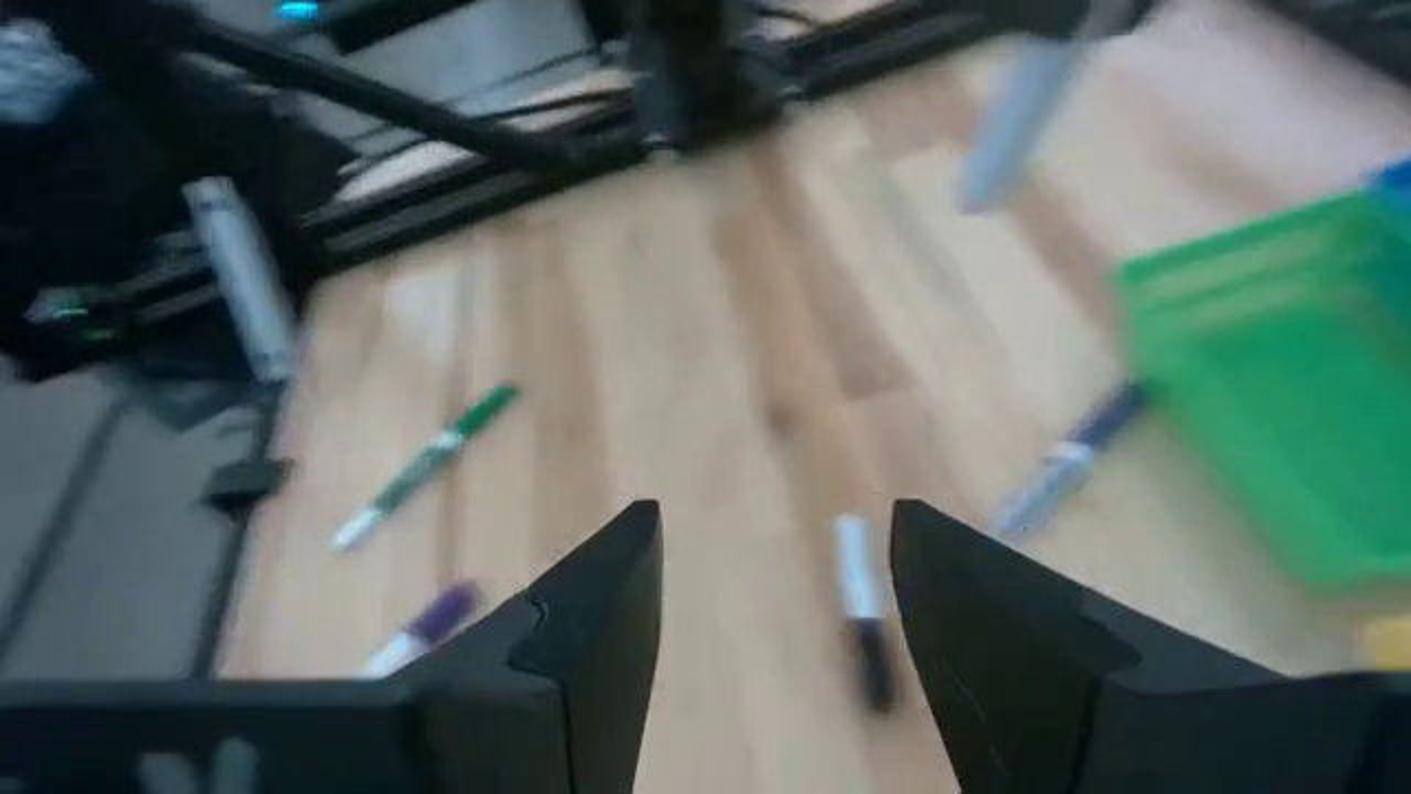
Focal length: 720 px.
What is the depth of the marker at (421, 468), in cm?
40.7
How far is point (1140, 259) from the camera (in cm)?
30.7
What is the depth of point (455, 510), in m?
0.401
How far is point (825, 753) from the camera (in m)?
0.277
